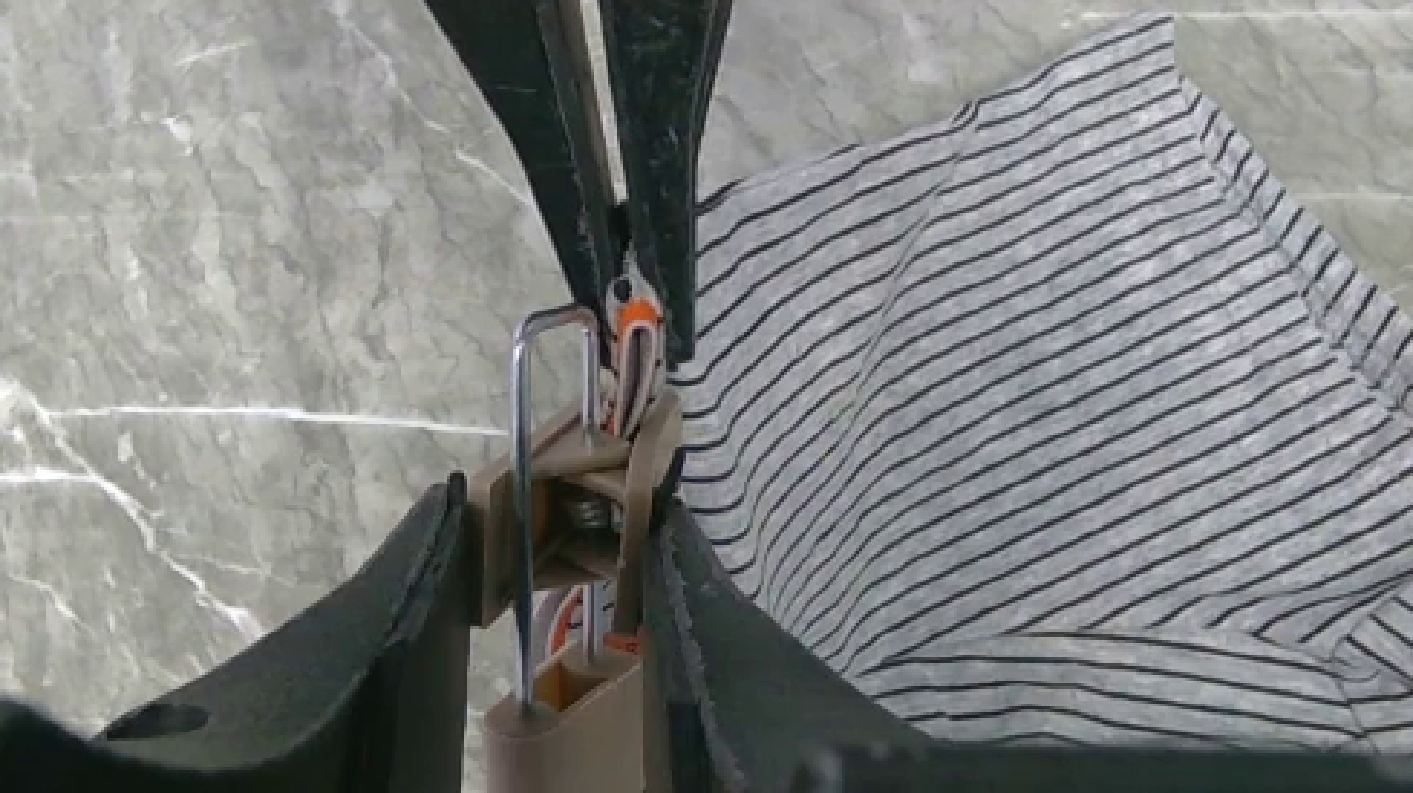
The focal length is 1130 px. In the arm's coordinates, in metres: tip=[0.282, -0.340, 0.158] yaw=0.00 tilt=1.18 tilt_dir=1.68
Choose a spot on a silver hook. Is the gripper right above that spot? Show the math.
Silver hook: pixel (589, 321)
Going straight down, the gripper lands at: (569, 519)
Offset right in the image ≈ 0.002 m
Offset up in the image ≈ 0.027 m
Image right, in the arm's axes = (cos(yaw), sin(yaw)) = (cos(0.00), sin(0.00)) = (1.000, 0.000)
Image up, in the arm's axes = (-sin(yaw), cos(yaw)) = (0.000, 1.000)
Move = offset right × image right + offset up × image up = 0.002 × (1.000, 0.000) + 0.027 × (0.000, 1.000) = (0.002, 0.027) m
Target = tip + move = (0.282, -0.340) + (0.002, 0.027) = (0.284, -0.313) m
Distance to move = √(0.002² + 0.027²) = 0.027 m
Lined up (within 0.02 m)? 0.027 ≥ 0.02, so no
